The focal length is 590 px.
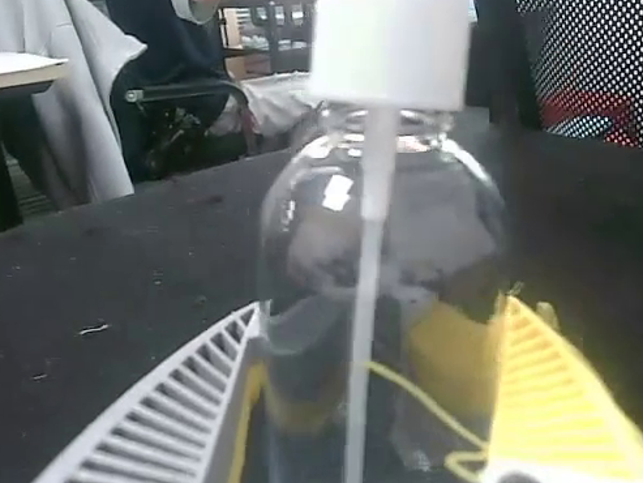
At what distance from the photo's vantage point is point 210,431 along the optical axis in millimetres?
91

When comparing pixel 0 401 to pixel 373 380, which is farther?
pixel 0 401

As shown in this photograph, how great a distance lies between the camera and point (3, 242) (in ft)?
1.05

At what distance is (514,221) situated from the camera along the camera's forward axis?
1.007 feet

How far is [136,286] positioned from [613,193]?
0.847 ft

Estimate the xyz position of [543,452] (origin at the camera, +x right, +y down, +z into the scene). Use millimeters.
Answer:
(31, 30, 85)

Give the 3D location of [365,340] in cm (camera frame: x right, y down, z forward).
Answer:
(0.7, 1.5, 9.0)

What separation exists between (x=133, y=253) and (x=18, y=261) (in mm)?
57

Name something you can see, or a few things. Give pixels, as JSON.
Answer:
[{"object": "upright clear bottle", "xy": [380, 242]}]

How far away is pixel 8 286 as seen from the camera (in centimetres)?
27.7

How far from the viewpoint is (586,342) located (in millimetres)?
212

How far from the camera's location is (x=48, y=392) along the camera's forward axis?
0.683 ft

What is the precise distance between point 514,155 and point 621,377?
0.23m

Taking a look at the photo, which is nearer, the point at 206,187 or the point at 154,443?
the point at 154,443

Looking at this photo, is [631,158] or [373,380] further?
[631,158]

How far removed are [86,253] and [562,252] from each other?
0.23 meters

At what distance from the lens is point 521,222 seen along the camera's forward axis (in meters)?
0.30

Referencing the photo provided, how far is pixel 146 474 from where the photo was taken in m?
0.08
